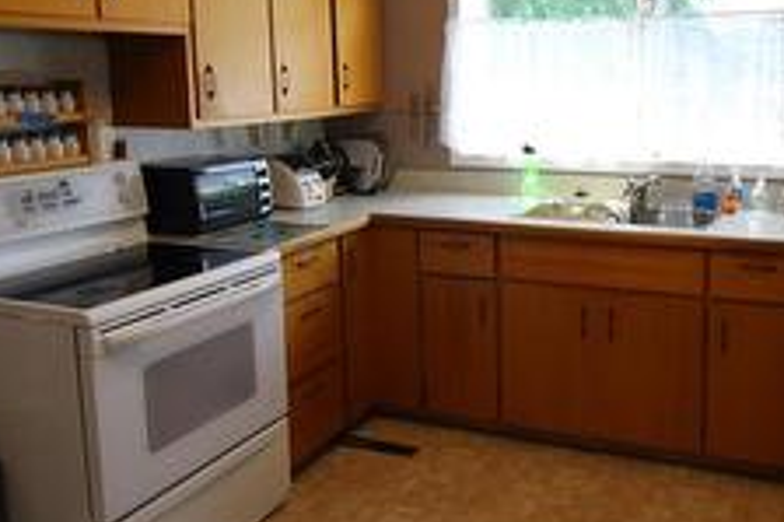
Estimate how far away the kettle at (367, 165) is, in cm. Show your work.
Endpoints: (364, 135), (364, 194)
Actual size ≈ 27.5 cm
Size in the image = 194 - 135 = 59 px
Focal length ≈ 800 px
Depth = focal length * actual size / size in the image = 800 * 27.5 / 59 = 372.9 cm
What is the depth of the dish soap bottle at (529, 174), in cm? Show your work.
Endpoints: (528, 142), (528, 200)
Actual size ≈ 26.0 cm
Size in the image = 200 - 142 = 58 px
Depth = focal length * actual size / size in the image = 800 * 26.0 / 58 = 358.6 cm
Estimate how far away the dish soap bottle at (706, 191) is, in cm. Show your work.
Endpoints: (708, 166), (702, 225)
Actual size ≈ 23.4 cm
Size in the image = sqrt((708 - 702)^2 + (225 - 166)^2) = 59 px
Depth = focal length * actual size / size in the image = 800 * 23.4 / 59 = 317.3 cm
